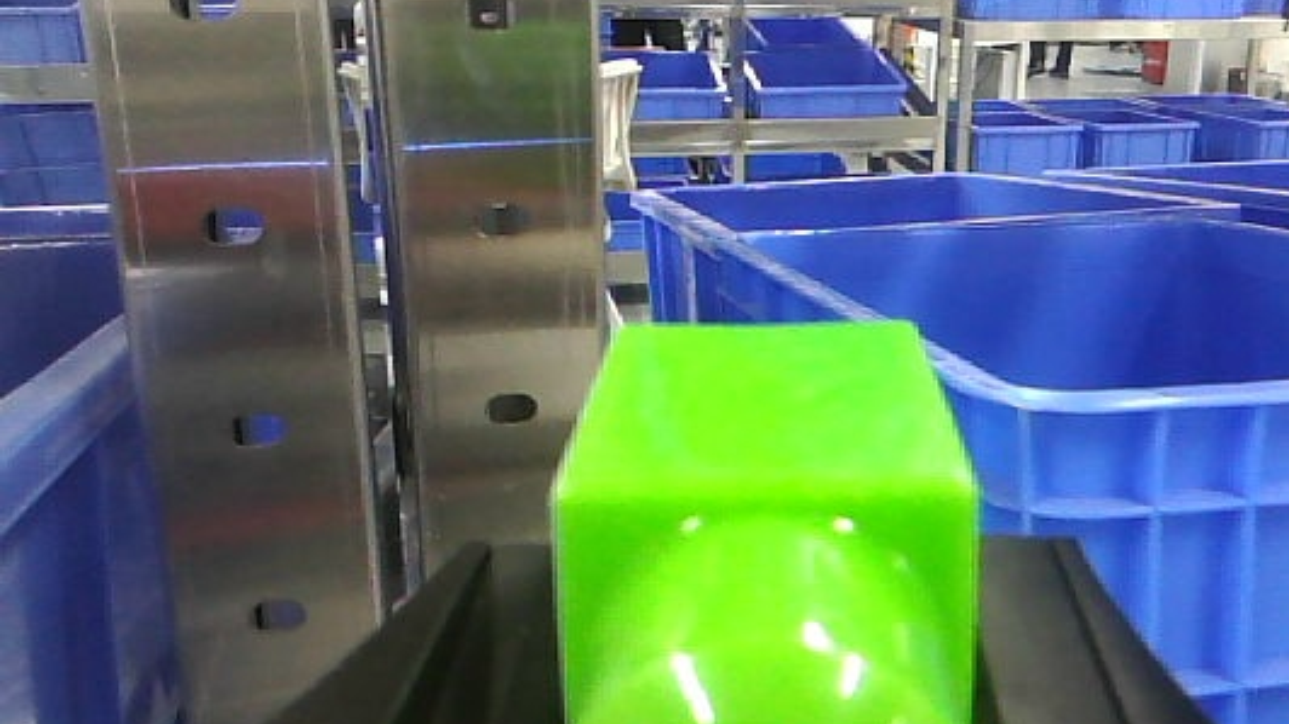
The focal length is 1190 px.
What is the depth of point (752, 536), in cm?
8.6
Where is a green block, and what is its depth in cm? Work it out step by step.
Pixel: (764, 451)
Opposite edges: (558, 616), (977, 616)
Size in the image = 977 − 558 = 419 px
Physical size ≈ 3.1 cm
Depth = focal length × physical size ÷ size in the image = 1190 × 3.1 ÷ 419 = 8.8 cm
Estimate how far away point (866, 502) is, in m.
0.087
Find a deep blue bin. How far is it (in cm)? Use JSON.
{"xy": [1263, 478], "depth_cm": 29.1}
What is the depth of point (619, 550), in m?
0.086
